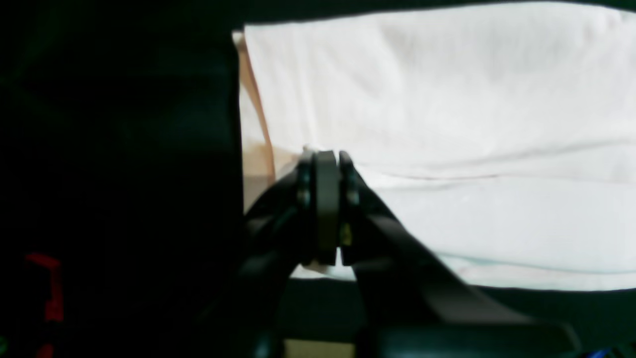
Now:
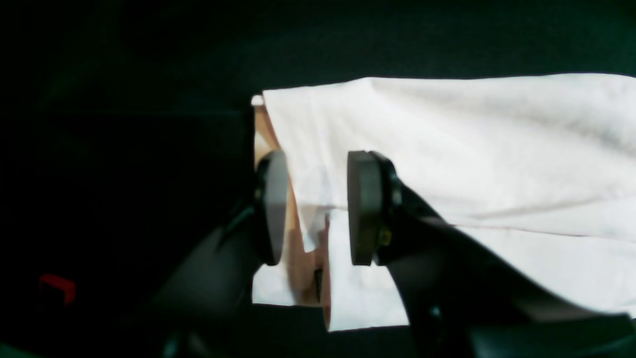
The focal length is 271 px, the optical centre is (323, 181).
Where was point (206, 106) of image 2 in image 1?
[184, 49]
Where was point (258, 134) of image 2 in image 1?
[241, 77]
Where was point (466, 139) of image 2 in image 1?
[463, 77]
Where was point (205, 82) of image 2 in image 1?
[182, 22]
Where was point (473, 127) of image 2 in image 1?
[470, 64]
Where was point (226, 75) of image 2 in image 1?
[204, 14]
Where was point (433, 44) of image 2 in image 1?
out of view
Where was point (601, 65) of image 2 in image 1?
out of view
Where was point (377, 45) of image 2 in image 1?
out of view
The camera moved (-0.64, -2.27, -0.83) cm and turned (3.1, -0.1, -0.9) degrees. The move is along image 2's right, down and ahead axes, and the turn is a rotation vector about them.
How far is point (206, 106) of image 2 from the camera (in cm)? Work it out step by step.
Same point in image 1: (184, 49)
Lens distortion: small
Corrected for the turn = (184, 49) rotated by (-3.1, 0.1, 0.9) degrees = (190, 65)
Shift in y = 65 - 106 = -41 px
Pixels from centre = 65 - 181 = -116 px
Depth = (focal length * move down - pixels from centre * move ahead) / shift = (271 * (-2.27) - (-116) * (-0.83)) / (-41) = (-615.17 - 96.28) / (-41) = -711.45 / (-41) = 17.4 cm
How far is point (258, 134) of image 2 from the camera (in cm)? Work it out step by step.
Same point in image 1: (241, 77)
Lens distortion: small
Corrected for the turn = (241, 77) rotated by (-3.1, 0.1, 0.9) degrees = (245, 92)
Shift in y = 92 - 134 = -42 px
Pixels from centre = 92 - 181 = -89 px
Depth = (focal length * move down - pixels from centre * move ahead) / shift = (271 * (-2.27) - (-89) * (-0.83)) / (-42) = (-615.17 - 73.87) / (-42) = -689.04 / (-42) = 16.4 cm
